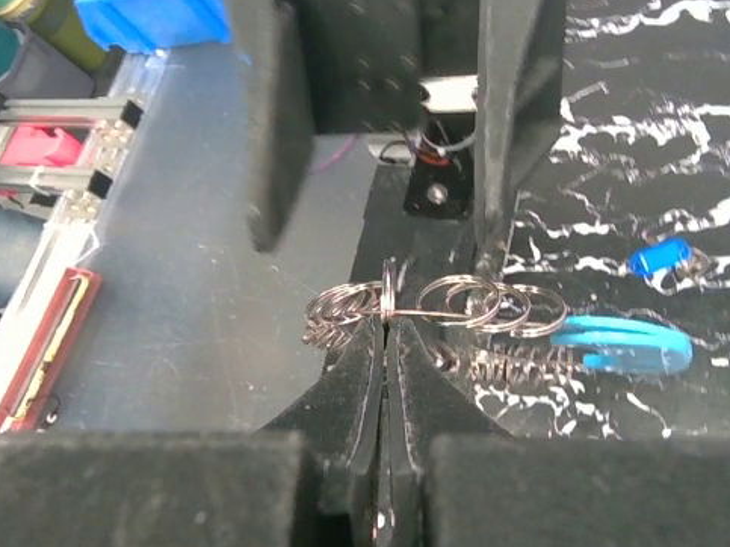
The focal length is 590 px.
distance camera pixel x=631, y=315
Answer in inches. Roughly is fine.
19 in

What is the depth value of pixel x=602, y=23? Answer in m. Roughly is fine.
0.59 m

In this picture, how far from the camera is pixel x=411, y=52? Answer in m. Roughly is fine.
0.19 m

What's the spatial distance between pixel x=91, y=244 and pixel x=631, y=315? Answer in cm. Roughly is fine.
64 cm

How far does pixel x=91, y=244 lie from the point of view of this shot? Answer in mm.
763 mm

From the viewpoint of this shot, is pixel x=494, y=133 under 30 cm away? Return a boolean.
True

